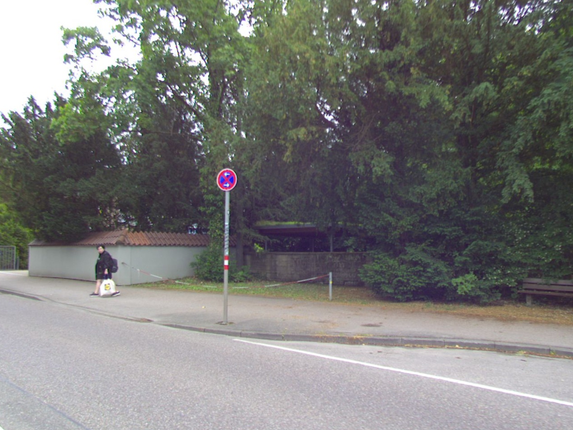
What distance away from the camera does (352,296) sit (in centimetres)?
1301

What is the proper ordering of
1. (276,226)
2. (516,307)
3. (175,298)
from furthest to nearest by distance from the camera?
(276,226), (175,298), (516,307)

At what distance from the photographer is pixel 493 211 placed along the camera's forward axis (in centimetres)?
1162

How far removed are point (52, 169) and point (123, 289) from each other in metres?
6.03

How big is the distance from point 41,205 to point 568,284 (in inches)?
828

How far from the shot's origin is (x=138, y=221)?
88.8 feet

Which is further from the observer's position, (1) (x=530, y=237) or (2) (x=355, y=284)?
(2) (x=355, y=284)

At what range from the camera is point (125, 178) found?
20.5 meters

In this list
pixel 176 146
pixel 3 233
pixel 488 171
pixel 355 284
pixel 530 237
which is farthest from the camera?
pixel 3 233

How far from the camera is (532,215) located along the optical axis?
44.3 feet

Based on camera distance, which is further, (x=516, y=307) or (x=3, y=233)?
(x=3, y=233)

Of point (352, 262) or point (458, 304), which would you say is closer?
point (458, 304)

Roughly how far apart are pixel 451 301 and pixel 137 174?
15.8 meters

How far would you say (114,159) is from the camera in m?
19.1

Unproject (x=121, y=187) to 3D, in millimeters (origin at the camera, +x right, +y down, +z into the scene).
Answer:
(-6160, -996, 17235)

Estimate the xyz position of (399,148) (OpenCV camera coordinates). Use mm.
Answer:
(3149, -1787, 12384)

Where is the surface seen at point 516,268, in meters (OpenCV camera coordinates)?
(5.81, 1.31, 11.07)

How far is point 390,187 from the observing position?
40.5 ft

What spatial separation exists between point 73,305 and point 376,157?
879 centimetres

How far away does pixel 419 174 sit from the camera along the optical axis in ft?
42.6

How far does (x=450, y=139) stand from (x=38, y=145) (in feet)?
52.9

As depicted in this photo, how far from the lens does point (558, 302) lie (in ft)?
34.9

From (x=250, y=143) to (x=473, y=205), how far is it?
6.46 m
